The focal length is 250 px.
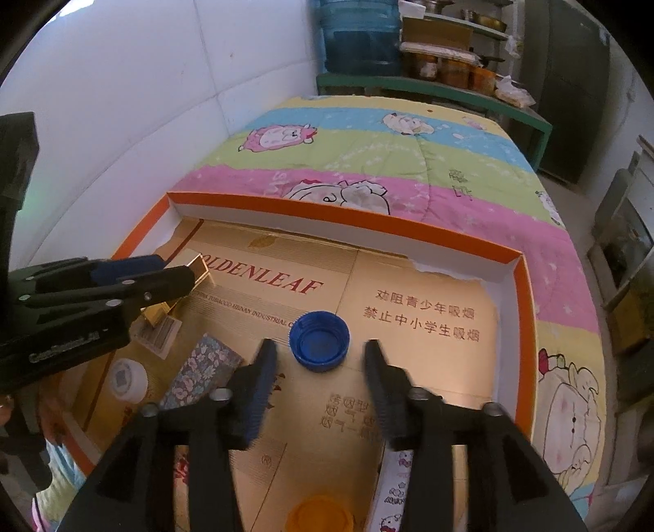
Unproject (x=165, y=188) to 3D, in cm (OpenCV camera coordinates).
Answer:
(-21.4, -12.5, 27.9)

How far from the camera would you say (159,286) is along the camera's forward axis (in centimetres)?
11.5

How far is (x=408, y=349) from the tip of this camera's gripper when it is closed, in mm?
46

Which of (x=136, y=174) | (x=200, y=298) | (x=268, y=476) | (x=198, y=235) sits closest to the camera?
(x=268, y=476)

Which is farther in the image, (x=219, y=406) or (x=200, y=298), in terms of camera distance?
(x=200, y=298)

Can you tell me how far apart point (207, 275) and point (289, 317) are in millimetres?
74

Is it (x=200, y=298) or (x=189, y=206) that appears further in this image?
(x=189, y=206)

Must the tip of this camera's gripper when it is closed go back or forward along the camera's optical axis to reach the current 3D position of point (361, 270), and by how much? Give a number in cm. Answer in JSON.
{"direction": "forward", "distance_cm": 3.5}

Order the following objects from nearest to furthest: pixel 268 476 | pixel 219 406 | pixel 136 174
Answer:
pixel 219 406 → pixel 268 476 → pixel 136 174

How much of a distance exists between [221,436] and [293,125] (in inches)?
16.07

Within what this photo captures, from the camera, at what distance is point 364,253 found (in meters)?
0.171

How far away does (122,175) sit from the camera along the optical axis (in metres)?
0.208

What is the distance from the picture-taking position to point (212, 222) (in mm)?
208

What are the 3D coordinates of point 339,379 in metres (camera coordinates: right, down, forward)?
(0.009, 0.051, 0.122)

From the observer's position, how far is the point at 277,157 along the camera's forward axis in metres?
0.276

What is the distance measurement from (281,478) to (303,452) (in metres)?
0.019

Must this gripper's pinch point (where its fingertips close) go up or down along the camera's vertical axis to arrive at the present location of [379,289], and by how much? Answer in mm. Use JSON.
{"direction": "up", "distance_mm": 30}

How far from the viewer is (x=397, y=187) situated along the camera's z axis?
0.724 ft

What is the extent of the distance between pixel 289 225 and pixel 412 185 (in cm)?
12.9

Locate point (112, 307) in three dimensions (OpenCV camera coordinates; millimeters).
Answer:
(-81, 11, 71)

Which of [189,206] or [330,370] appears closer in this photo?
[330,370]

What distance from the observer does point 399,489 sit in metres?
0.079

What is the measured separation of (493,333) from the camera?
127 mm

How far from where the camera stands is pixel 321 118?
35.7cm

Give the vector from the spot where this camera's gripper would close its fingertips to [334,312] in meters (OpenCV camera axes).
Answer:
(0.006, -0.017, 0.017)

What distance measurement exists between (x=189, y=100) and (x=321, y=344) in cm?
37.6

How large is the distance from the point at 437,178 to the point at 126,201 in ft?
1.168
